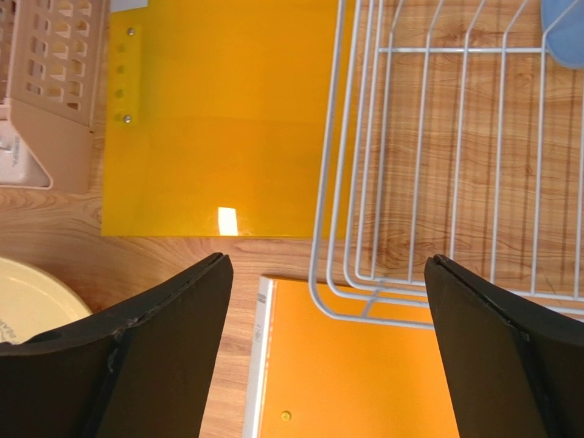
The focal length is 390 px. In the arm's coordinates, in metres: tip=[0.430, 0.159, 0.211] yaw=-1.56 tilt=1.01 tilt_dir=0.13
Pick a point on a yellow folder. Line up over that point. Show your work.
Yellow folder: pixel (219, 69)
Where the gripper would land: (370, 263)
Error right in the image ≈ -0.136 m
Error up in the image ≈ 0.182 m
Image right, in the arm's axes = (cos(yaw), sin(yaw)) = (cos(-1.56), sin(-1.56)) = (0.011, -1.000)
Image up, in the arm's axes = (-sin(yaw), cos(yaw)) = (1.000, 0.011)
Move = error right × image right + error up × image up = -0.136 × (0.011, -1.000) + 0.182 × (1.000, 0.011) = (0.181, 0.138) m
New position = tip + move = (0.430, 0.159) + (0.181, 0.138) = (0.611, 0.297) m
Length of the move = √(0.181² + 0.138²) = 0.228 m
Lined up already (within 0.02 m)? 0.228 ≥ 0.02, so no
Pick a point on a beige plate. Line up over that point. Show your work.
Beige plate: pixel (5, 300)
Where the gripper would land: (370, 263)
Error right in the image ≈ -0.356 m
Error up in the image ≈ -0.033 m
Image right, in the arm's axes = (cos(yaw), sin(yaw)) = (cos(-1.56), sin(-1.56)) = (0.011, -1.000)
Image up, in the arm's axes = (-sin(yaw), cos(yaw)) = (1.000, 0.011)
Move = error right × image right + error up × image up = -0.356 × (0.011, -1.000) + (-0.033) × (1.000, 0.011) = (-0.037, 0.356) m
New position = tip + move = (0.430, 0.159) + (-0.037, 0.356) = (0.393, 0.515) m
Length of the move = √((-0.037)² + 0.356²) = 0.358 m
Lined up already (within 0.02 m)? 0.358 ≥ 0.02, so no
